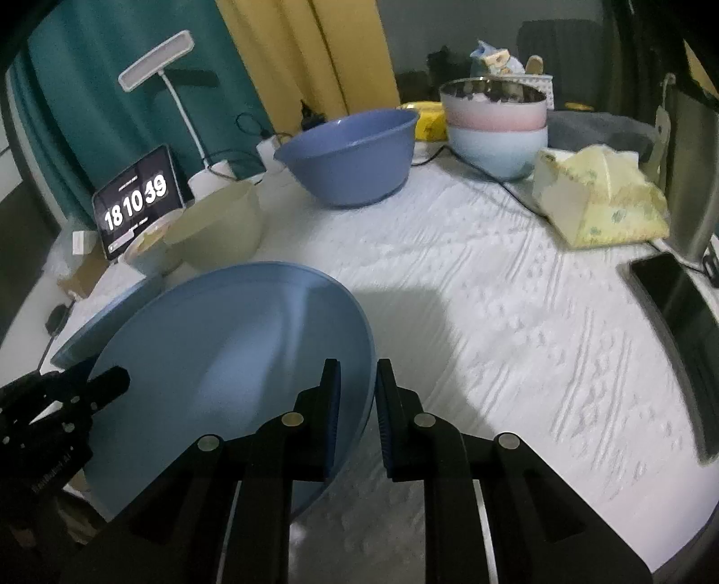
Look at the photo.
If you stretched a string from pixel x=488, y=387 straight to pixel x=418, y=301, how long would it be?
about 7.6 centimetres
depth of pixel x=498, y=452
about 6.1 centimetres
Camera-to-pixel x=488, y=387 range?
about 12.6 centimetres
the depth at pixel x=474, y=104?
about 19.1 centimetres
